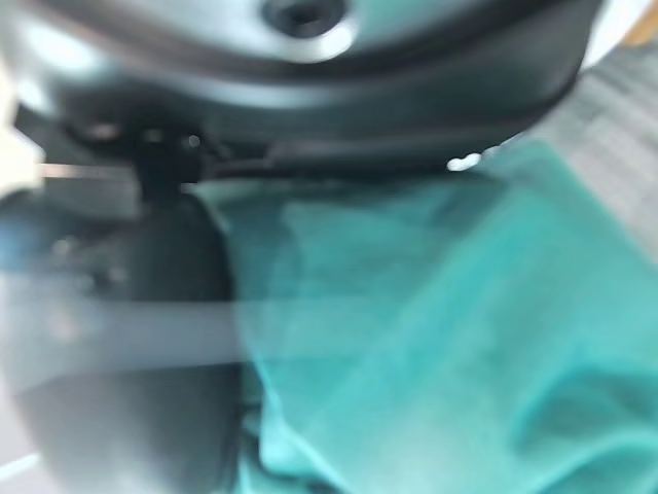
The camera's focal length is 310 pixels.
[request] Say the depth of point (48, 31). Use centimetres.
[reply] 6.5 cm.
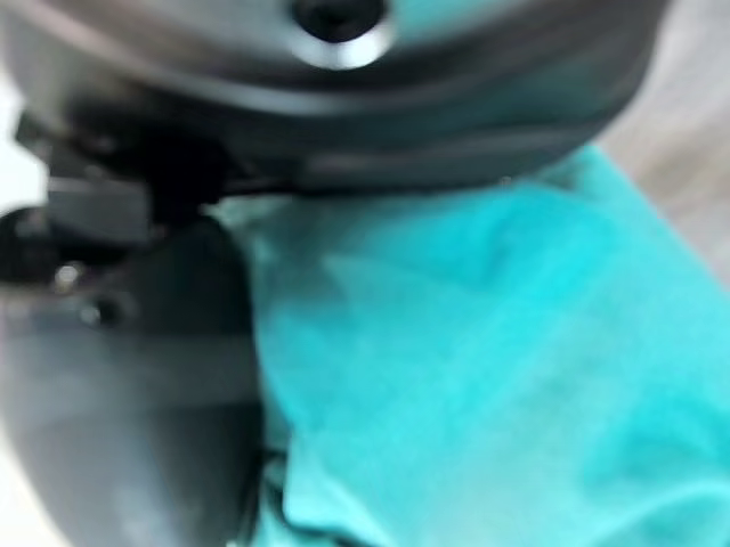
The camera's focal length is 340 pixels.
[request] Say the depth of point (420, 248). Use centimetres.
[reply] 8.2 cm.
